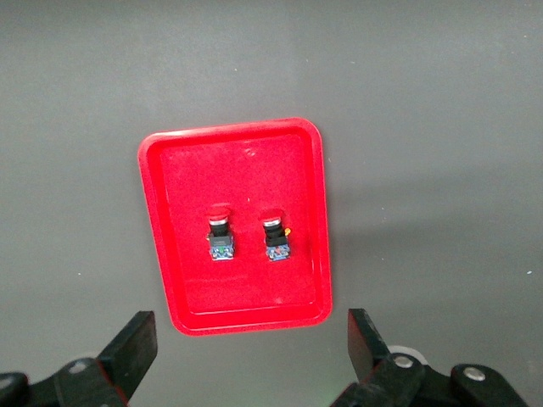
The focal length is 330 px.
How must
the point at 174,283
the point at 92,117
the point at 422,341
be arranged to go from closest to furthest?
the point at 92,117
the point at 174,283
the point at 422,341

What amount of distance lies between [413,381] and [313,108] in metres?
0.435

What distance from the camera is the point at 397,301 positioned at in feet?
1.851

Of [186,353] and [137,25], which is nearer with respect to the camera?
[137,25]

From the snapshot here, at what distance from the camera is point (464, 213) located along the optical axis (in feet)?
1.723

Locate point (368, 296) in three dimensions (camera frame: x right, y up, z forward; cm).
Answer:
(16.2, -15.3, 56.1)

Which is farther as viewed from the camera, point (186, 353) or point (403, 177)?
point (186, 353)

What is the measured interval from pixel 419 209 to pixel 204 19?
42.7 cm

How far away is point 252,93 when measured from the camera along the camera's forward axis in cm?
47.7

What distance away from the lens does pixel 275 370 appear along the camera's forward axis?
597 millimetres

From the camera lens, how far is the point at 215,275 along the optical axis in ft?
1.803

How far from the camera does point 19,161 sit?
1.634 feet

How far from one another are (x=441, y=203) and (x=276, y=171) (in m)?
0.268

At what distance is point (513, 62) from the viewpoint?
46.9cm

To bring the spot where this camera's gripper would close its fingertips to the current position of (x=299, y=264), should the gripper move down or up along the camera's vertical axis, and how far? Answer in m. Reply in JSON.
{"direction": "down", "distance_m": 0.034}

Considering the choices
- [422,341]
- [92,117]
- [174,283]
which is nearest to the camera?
[92,117]

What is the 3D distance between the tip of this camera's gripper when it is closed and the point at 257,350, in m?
0.465

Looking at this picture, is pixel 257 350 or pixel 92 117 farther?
pixel 257 350

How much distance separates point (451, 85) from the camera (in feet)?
1.563

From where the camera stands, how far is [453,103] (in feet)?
1.583

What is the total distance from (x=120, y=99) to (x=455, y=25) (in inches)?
19.21

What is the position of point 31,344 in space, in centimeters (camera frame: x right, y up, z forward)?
(-43.1, -24.5, 57.9)

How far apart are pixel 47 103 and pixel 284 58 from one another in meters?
0.353

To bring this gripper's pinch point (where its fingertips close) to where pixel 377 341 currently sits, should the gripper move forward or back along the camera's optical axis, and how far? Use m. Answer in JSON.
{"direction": "back", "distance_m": 0.045}

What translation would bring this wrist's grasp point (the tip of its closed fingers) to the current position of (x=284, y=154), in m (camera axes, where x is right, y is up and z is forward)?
(0.026, 0.142, 0.335)

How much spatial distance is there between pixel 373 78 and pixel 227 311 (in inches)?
17.31

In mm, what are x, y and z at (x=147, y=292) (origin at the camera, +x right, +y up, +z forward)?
(-216, -144, 556)
